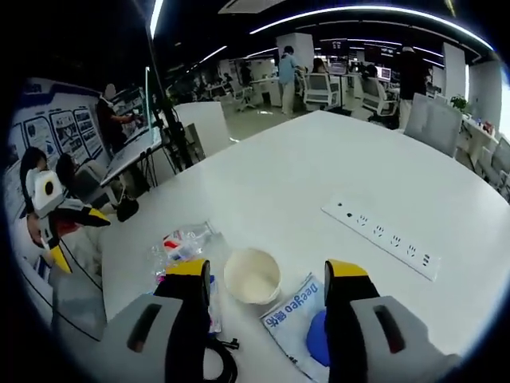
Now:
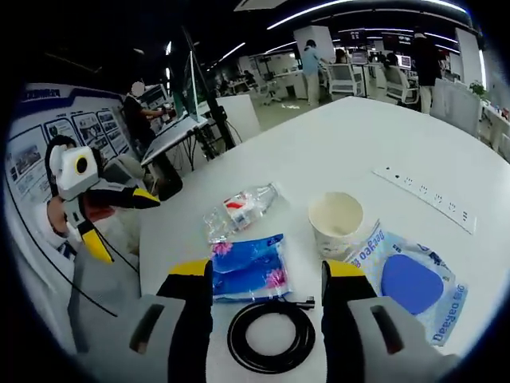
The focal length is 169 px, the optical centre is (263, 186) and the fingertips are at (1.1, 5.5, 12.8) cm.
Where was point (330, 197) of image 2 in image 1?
[246, 256]
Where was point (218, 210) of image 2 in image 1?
[158, 247]
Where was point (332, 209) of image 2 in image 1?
[248, 268]
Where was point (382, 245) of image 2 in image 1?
[313, 299]
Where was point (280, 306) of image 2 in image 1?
[210, 342]
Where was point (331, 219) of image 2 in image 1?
[247, 278]
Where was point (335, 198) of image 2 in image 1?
[252, 257]
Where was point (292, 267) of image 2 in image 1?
[222, 308]
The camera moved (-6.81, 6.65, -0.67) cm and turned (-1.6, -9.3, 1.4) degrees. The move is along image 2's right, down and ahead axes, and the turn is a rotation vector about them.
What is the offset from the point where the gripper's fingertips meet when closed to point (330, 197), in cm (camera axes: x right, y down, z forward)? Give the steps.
In image 1: (246, 256)
Lens distortion: small
Corrected for the turn = (246, 256) rotated by (1.6, 9.3, -1.4) degrees = (275, 250)
Shift in x = 275 - 330 = -55 px
Pixels from centre = 275 - 263 = 12 px
Depth = (focal length × move right - pixels from centre × move ahead) / shift = (169 × (-6.81) - 12 × (-0.67)) / (-55) = (-1150.89 - (-8.04)) / (-55) = -1142.85 / (-55) = 20.8 cm
Right of the camera ≈ 8.7 cm
Down from the camera ≈ 1.5 cm
From the fingertips = (right, down, depth) - fingertips = (8.7, 1.5, 20.8) - (1.1, 5.5, 12.8) = (7.6, -4.0, 8.0) cm
Between the fingers? no
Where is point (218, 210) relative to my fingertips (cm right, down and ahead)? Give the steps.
In image 1: (158, 247)
Lens distortion: too large to triangulate
Estimated depth ≈ 28.6 cm
Right of the camera ≈ -7.8 cm
Down from the camera ≈ 4.2 cm
From the fingertips = (right, down, depth) - fingertips = (-7.8, 4.2, 28.6) - (1.1, 5.5, 12.8) = (-8.9, -1.3, 15.8) cm
Between the fingers? no
